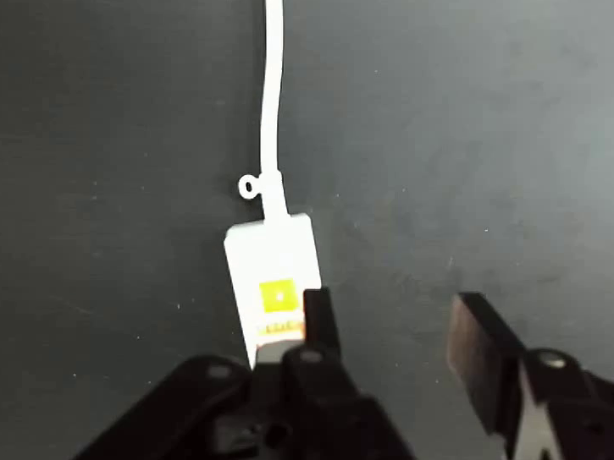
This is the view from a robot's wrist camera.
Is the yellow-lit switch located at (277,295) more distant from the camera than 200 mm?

yes

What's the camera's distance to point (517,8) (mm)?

Point (517,8) sits about 360 mm away.

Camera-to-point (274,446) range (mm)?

Around 118 mm.

